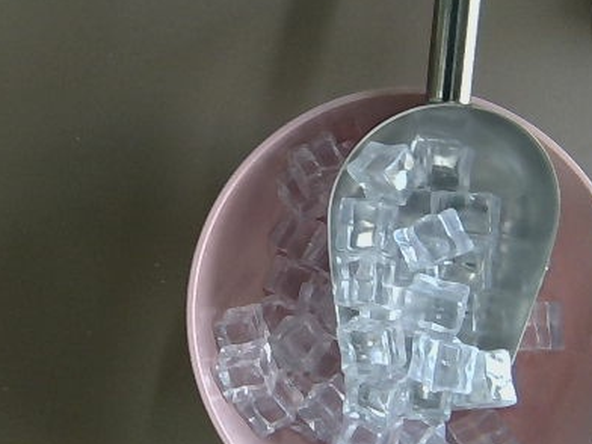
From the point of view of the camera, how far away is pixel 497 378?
0.31 meters

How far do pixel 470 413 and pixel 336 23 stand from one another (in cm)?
22.7

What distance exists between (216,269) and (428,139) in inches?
4.42

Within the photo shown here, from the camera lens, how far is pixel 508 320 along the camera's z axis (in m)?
0.32

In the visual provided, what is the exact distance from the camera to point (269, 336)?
34.3 cm

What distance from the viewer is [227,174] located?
395 millimetres

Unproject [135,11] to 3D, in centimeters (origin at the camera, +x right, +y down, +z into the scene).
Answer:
(-9.2, -12.0, 39.4)

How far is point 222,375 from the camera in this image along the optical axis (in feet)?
1.05

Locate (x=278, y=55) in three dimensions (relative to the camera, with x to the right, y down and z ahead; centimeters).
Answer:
(-1.0, -9.6, 40.5)

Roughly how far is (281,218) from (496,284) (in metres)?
0.11

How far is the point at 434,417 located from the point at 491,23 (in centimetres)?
23.8

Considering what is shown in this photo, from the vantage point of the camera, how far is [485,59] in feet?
1.40

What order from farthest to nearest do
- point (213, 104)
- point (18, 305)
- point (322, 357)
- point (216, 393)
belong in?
point (213, 104), point (18, 305), point (322, 357), point (216, 393)

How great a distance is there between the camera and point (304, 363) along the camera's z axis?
341 millimetres

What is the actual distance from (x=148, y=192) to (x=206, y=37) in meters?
0.10

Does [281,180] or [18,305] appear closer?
[281,180]

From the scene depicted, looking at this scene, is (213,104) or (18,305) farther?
(213,104)

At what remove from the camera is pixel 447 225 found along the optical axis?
312 mm

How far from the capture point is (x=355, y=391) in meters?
0.31

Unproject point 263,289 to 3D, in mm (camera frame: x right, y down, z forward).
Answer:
(-18, 36, 376)

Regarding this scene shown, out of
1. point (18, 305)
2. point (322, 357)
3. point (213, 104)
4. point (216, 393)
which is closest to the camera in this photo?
point (216, 393)

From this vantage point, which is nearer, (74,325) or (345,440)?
(345,440)

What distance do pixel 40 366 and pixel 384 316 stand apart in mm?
191
